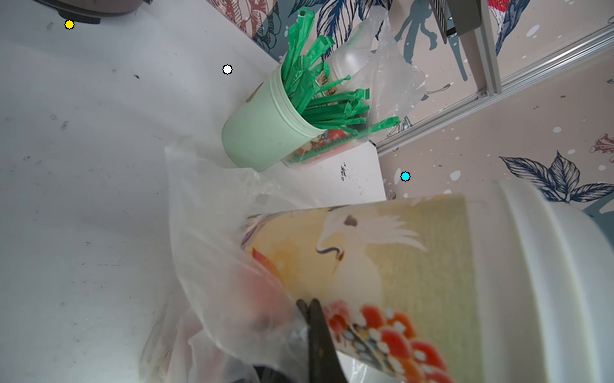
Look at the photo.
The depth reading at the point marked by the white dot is 43.0 cm.
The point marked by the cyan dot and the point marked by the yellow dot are 92.1 cm apart.
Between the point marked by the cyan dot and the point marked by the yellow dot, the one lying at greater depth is the point marked by the cyan dot.
